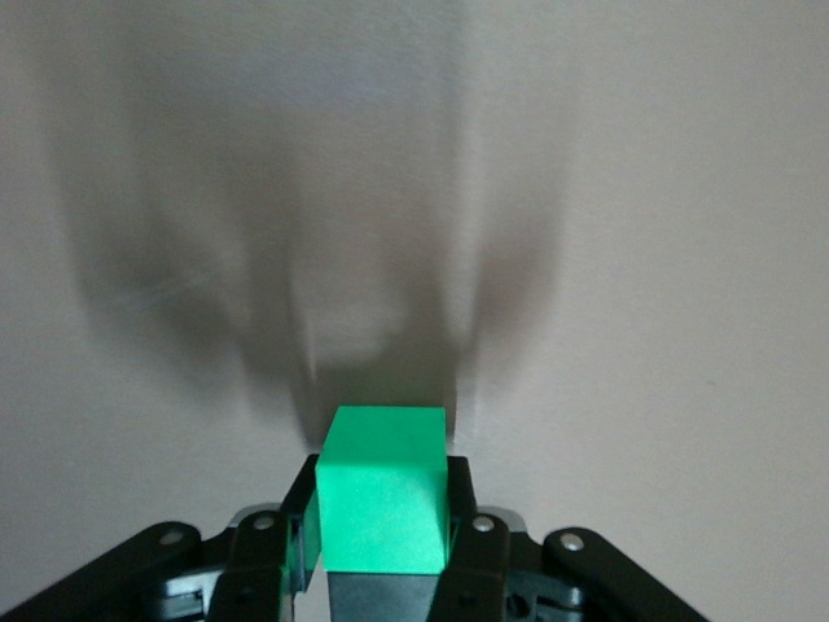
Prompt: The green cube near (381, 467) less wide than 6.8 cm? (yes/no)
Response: yes

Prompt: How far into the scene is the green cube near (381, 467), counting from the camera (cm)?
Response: 12.6 cm

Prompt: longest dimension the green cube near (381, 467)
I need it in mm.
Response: 48 mm

